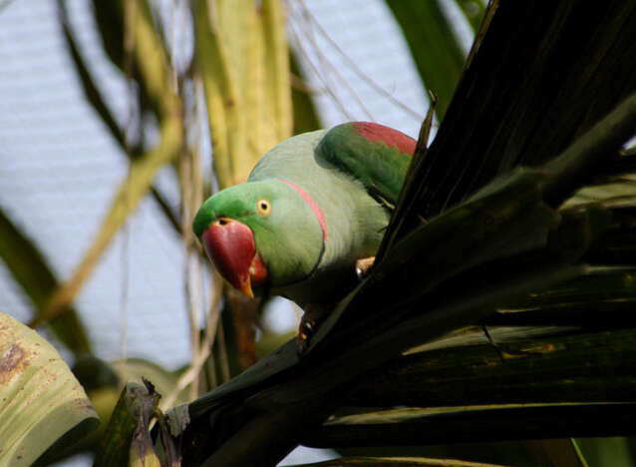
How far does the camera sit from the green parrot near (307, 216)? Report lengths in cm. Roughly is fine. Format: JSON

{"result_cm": 63}

